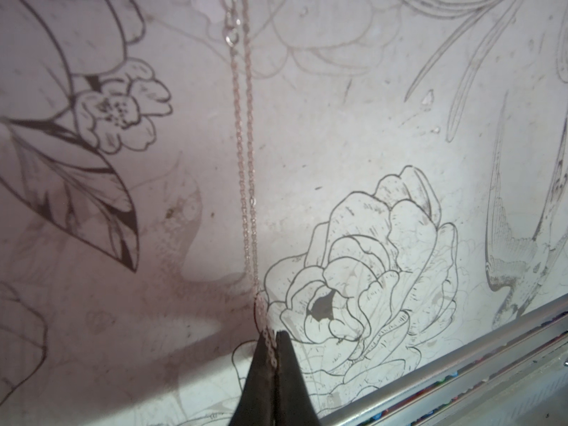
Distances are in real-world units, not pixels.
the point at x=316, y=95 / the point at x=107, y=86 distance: 62 millimetres
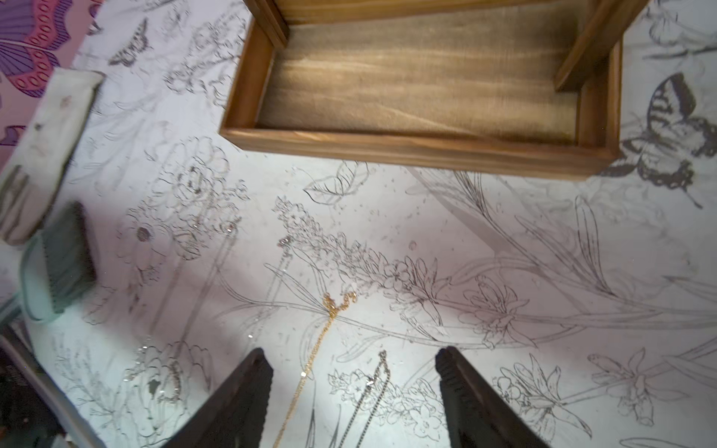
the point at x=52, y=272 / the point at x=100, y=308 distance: 92 millimetres
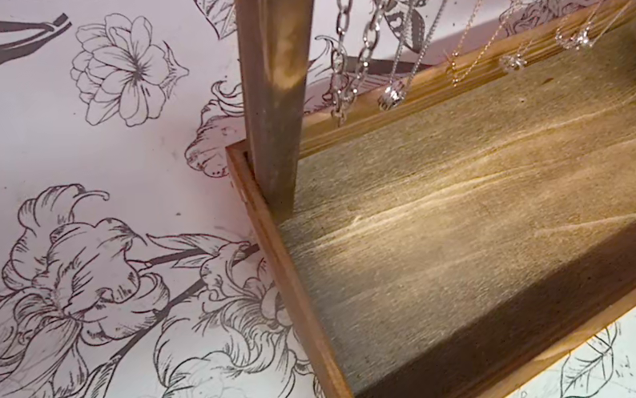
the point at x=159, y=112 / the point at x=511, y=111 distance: 200 millimetres
